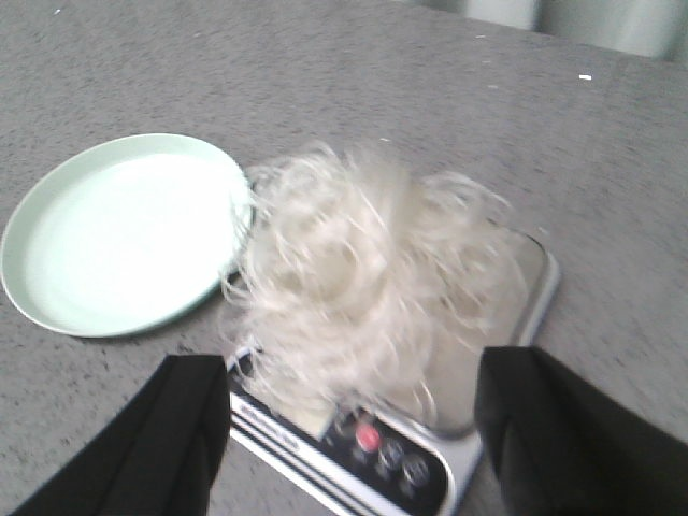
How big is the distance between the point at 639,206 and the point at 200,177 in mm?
345

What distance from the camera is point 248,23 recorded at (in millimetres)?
583

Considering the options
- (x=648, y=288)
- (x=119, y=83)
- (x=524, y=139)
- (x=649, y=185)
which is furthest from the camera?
(x=119, y=83)

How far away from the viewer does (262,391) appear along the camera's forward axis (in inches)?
12.55

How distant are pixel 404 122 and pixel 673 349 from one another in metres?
0.271

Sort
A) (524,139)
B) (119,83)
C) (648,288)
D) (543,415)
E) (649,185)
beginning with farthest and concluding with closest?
1. (119,83)
2. (524,139)
3. (649,185)
4. (648,288)
5. (543,415)

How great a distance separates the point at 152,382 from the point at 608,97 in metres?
0.489

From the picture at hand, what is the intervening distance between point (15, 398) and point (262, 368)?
16.6 centimetres

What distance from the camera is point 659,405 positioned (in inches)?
12.43

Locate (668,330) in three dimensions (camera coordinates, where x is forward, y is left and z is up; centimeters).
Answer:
(34.3, -21.0, -5.5)

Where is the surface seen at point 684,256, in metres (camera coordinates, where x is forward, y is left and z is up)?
(0.374, -0.241, -0.008)

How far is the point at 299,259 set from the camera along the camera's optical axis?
307 millimetres

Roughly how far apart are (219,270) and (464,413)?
0.190 meters

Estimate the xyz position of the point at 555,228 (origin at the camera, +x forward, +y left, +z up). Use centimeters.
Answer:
(39.5, -15.9, 1.3)

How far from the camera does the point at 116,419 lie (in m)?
0.089

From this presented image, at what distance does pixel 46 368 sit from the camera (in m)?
0.359

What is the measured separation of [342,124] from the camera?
47.8cm

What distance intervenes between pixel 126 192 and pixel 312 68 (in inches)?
8.61

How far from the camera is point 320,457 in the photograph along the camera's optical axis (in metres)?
0.293

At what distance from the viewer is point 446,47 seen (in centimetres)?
53.5

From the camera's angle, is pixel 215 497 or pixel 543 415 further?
pixel 215 497

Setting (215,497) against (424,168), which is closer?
(215,497)

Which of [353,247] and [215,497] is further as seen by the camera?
[215,497]
